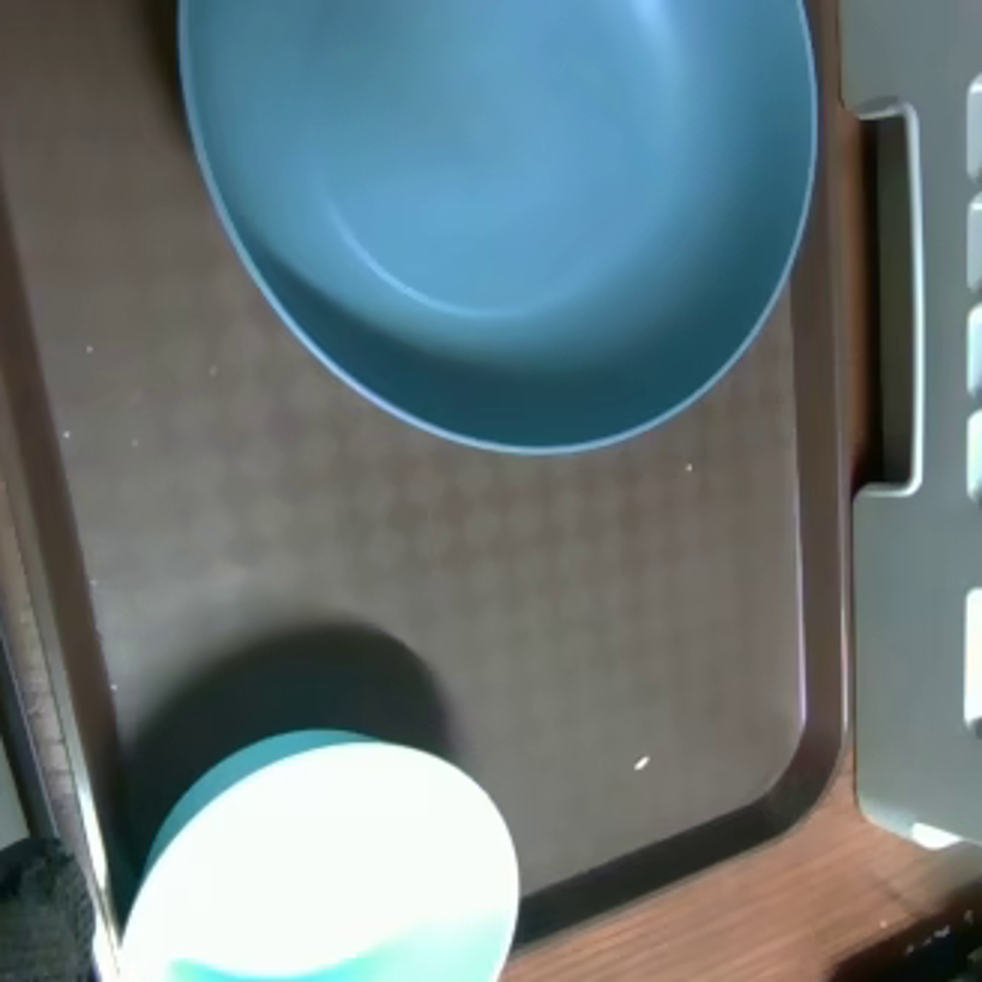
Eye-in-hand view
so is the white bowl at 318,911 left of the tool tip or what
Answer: yes
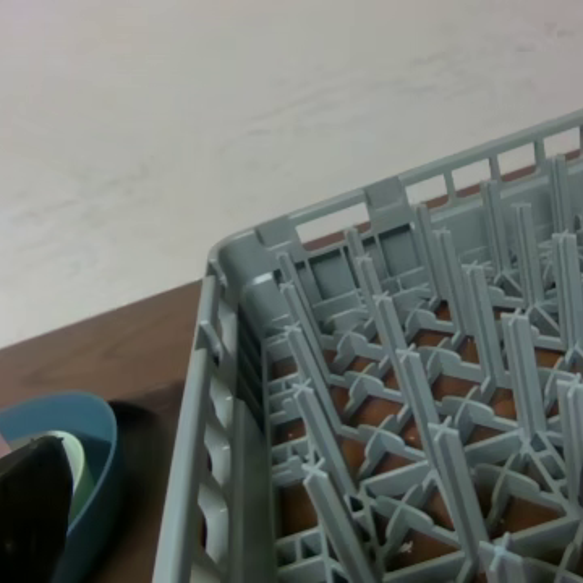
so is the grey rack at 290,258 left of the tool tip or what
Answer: yes
